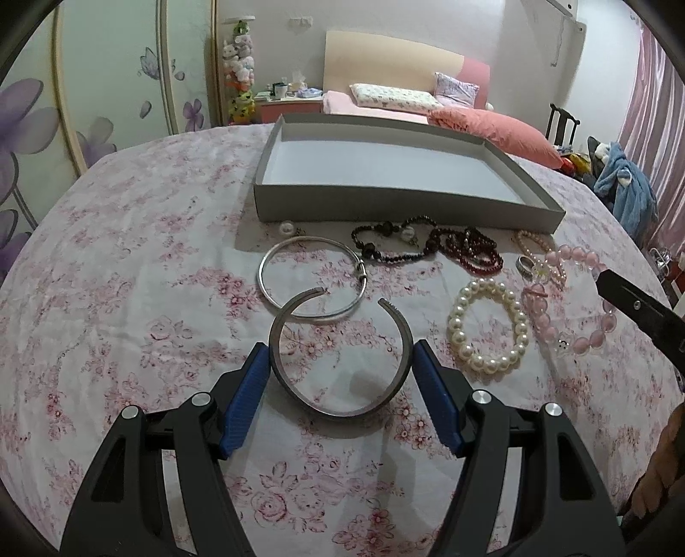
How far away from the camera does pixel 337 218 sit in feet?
0.67

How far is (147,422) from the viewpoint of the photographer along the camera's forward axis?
0.06 meters

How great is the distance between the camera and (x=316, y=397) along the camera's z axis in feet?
0.40

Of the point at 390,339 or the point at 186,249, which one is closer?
the point at 390,339

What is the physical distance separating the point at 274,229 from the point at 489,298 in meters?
0.17

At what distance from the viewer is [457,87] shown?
5.358 feet

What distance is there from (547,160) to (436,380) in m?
1.59

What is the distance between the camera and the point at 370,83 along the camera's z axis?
5.597ft

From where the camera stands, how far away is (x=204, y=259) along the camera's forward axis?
0.566 feet

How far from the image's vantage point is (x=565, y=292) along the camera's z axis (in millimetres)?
183

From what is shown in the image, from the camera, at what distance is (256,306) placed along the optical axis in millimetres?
152

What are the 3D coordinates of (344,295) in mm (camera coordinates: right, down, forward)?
(2, 10, 163)

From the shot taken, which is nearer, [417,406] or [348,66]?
[417,406]

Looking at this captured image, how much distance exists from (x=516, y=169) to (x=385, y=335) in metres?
0.33

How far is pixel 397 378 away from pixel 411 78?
2.37 metres

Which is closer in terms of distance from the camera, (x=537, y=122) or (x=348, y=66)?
(x=348, y=66)

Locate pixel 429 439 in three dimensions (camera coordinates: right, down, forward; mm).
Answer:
(44, 81, 110)

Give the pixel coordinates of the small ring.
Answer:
(525,265)
